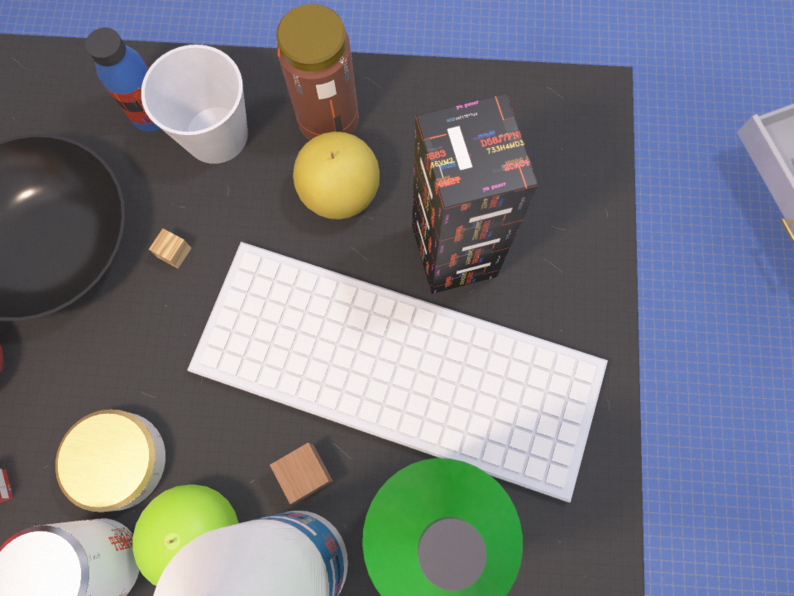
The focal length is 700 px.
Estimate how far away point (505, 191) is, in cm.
45.6
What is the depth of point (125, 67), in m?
0.615
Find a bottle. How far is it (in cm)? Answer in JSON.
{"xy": [442, 535], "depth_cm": 30.8}
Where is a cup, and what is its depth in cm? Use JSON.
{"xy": [198, 102], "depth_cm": 69.4}
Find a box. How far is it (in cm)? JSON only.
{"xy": [469, 190], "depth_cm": 45.7}
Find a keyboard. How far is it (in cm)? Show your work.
Position in the image: (402, 369)
Edges: (214, 306), (588, 431)
Span in pixels = √((588 − 214)² + (431 − 306)²) = 394 px
Real span ≈ 35.5 cm
Depth = focal length × real span ÷ span in pixels = 700 × 35.5 ÷ 394 = 63.1 cm
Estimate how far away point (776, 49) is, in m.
1.795
